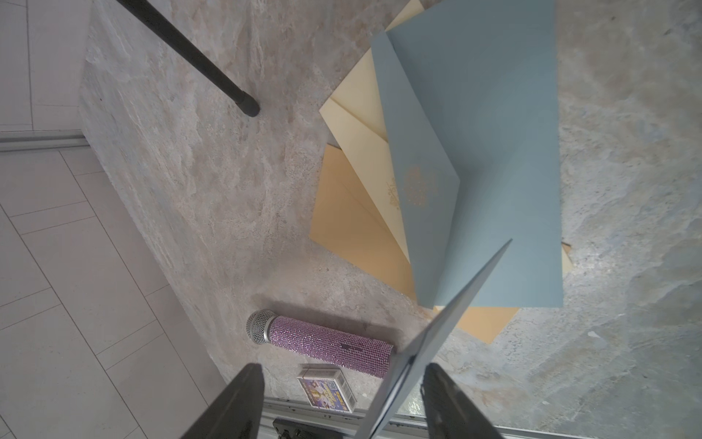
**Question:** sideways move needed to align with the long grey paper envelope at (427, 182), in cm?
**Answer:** 7.6 cm right, roughly.

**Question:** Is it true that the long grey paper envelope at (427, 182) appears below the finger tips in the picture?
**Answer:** No.

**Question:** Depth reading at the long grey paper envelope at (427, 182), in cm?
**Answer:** Roughly 21.7 cm.

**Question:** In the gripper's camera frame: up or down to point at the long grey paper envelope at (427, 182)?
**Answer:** Up, in its own frame.

